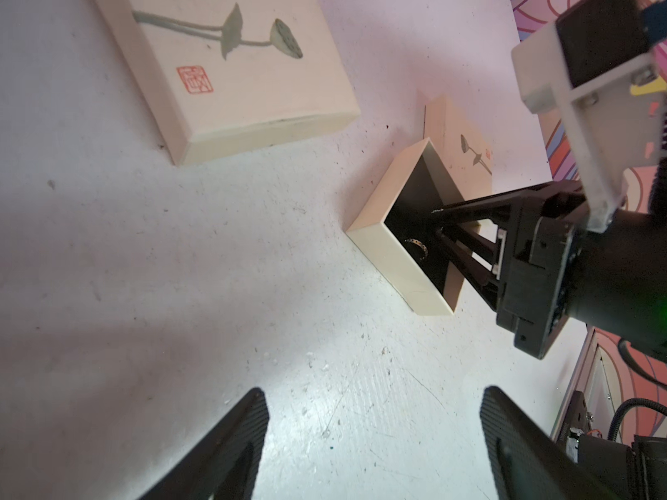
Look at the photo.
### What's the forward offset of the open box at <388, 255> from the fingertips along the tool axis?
9.2 cm

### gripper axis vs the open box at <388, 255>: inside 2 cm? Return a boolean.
true

